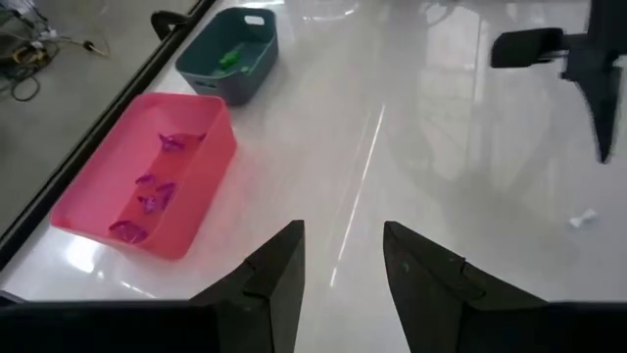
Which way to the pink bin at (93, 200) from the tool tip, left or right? The answer is left.
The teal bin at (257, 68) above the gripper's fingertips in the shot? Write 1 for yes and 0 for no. 1.
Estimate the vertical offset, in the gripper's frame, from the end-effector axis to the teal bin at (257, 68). You need 51 mm up.
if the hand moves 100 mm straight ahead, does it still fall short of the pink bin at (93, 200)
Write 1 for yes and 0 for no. 1
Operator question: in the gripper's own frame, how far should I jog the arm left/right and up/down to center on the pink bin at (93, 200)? You'd move 254 mm left and 83 mm down.
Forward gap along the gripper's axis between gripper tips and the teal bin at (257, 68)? About 366 mm.
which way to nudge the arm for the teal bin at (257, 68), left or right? Left, judging by the image.
